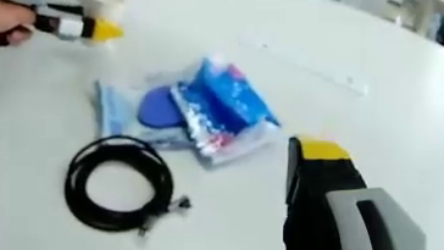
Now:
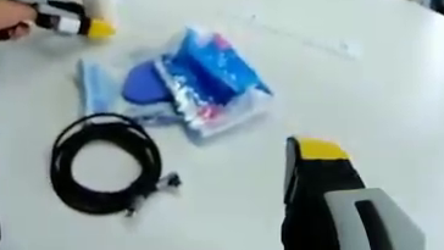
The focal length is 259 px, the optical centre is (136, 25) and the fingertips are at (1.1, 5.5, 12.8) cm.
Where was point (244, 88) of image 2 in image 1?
[255, 119]
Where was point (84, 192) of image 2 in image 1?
[99, 210]
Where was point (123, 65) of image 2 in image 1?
[140, 88]
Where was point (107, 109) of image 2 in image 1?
[123, 131]
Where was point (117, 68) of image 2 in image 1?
[134, 91]
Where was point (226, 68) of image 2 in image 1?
[238, 99]
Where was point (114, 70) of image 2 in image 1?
[130, 92]
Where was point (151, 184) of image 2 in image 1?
[163, 206]
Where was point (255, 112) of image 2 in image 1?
[264, 142]
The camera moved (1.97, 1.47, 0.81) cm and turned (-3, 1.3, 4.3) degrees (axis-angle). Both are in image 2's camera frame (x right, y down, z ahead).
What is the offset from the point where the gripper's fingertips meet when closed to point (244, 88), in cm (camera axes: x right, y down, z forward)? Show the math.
Match in image 1: (255, 119)
Lens distortion: too large to triangulate
Depth by eye ≈ 24.4 cm
Right of the camera ≈ 11.0 cm
Down from the camera ≈ 6.4 cm
Offset = (right, down, depth) - fingertips = (11.0, 6.4, 24.4) - (1.1, 5.5, 12.8) = (9.9, 0.9, 11.6) cm
Between the fingers? no
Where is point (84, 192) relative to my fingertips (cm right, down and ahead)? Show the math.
Match in image 1: (99, 210)
Lens distortion: too large to triangulate
Depth by eye ≈ 19.6 cm
Right of the camera ≈ -4.7 cm
Down from the camera ≈ 15.1 cm
Offset = (right, down, depth) - fingertips = (-4.7, 15.1, 19.6) - (1.1, 5.5, 12.8) = (-5.8, 9.6, 6.8) cm
Between the fingers? no
